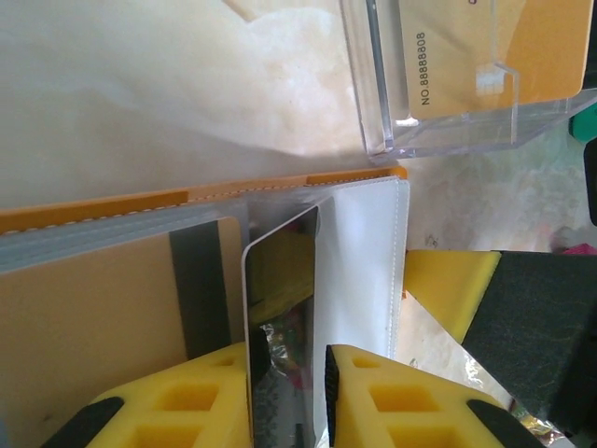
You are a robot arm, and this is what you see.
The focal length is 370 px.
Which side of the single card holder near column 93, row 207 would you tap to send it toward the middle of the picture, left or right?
Left.

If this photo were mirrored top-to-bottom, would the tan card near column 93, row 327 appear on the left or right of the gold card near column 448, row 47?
Left.

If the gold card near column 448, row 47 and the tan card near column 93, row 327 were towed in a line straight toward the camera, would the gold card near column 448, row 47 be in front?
No.

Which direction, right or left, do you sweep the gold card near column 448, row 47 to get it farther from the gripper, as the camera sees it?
Right.

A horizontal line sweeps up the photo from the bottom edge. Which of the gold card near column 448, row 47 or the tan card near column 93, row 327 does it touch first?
The tan card.

